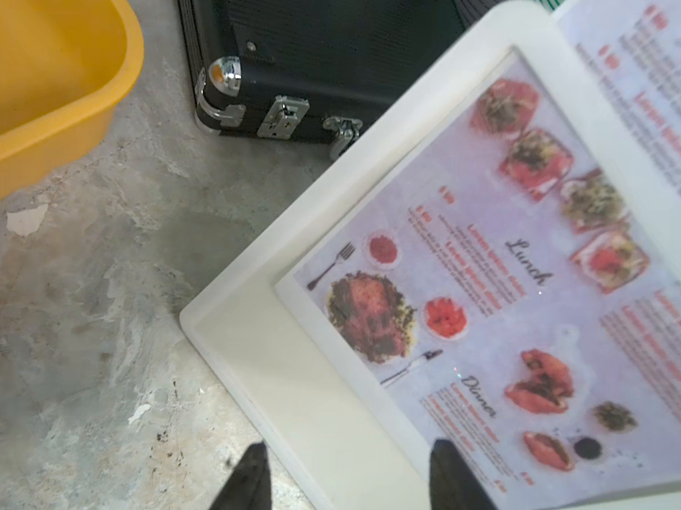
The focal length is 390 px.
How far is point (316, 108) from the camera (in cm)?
28.2
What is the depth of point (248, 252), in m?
0.177
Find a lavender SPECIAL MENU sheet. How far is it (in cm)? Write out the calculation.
Pixel: (493, 288)
Edge pixels: (397, 169), (623, 490)
Size in pixels = sqrt((623 - 397)**2 + (490 - 169)**2) = 393 px
True size ~ 13.9 cm
Depth = focal length * true size / size in pixels = 390 * 13.9 / 393 = 13.8 cm
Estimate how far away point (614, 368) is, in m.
0.130
